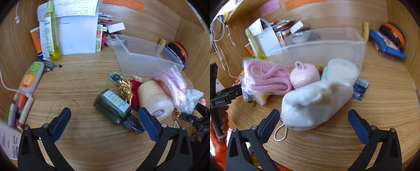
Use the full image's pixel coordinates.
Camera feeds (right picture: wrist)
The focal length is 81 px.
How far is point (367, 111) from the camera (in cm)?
11.4
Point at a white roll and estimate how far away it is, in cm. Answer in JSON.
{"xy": [342, 69], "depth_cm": 14.1}
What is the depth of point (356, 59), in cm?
14.7
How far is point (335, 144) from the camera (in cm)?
9.4
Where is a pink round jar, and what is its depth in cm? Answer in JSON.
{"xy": [304, 76], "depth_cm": 14.1}
